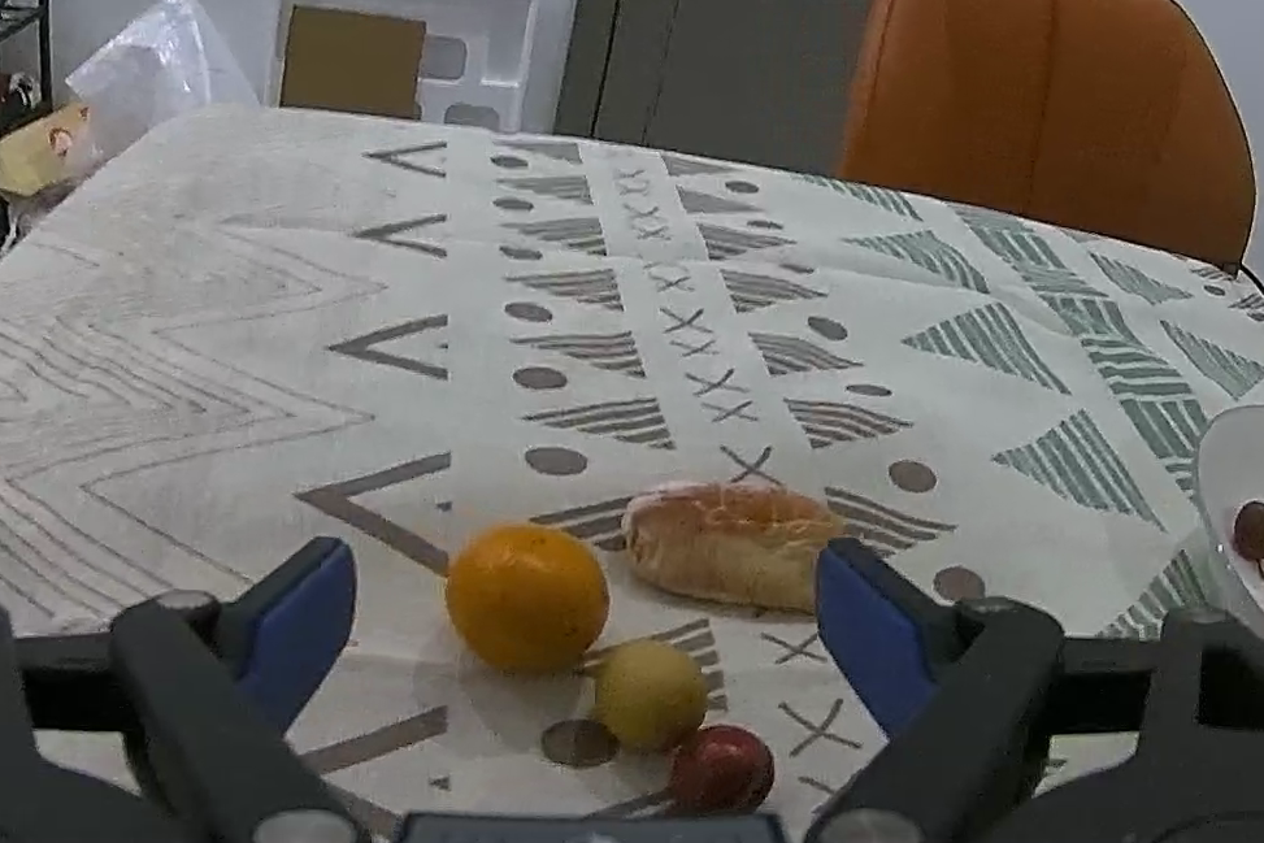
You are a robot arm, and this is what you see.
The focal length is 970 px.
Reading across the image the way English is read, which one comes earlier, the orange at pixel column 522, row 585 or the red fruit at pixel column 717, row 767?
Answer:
the orange
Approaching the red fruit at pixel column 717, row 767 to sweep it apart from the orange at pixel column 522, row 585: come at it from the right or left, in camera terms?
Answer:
left
